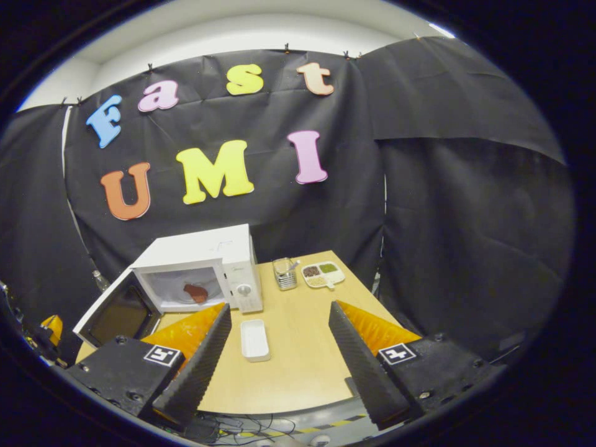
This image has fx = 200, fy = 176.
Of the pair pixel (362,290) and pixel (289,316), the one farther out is pixel (362,290).
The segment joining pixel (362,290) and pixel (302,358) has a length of 0.37 metres.
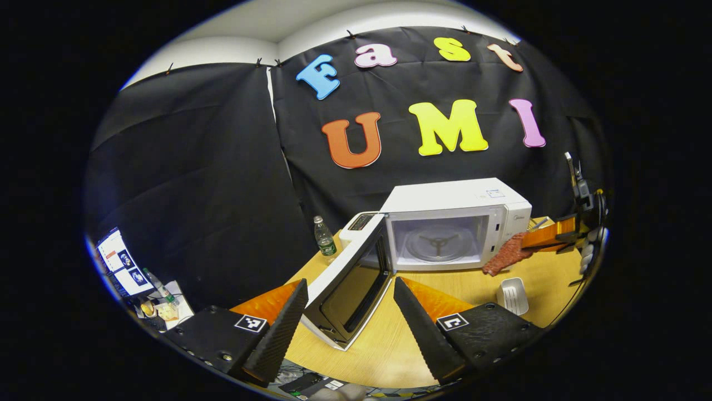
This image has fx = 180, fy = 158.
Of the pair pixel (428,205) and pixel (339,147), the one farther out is pixel (339,147).
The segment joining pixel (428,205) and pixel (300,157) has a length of 0.71 metres.
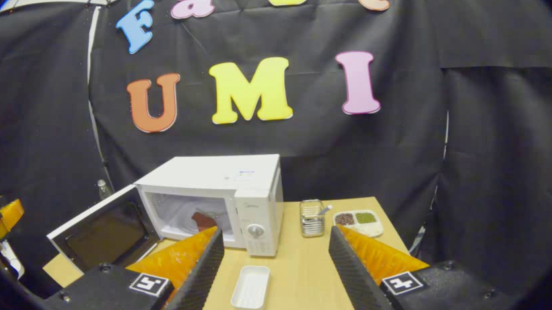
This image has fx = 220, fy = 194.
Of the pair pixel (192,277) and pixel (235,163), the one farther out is pixel (235,163).
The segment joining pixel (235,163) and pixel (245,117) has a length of 0.32 metres.
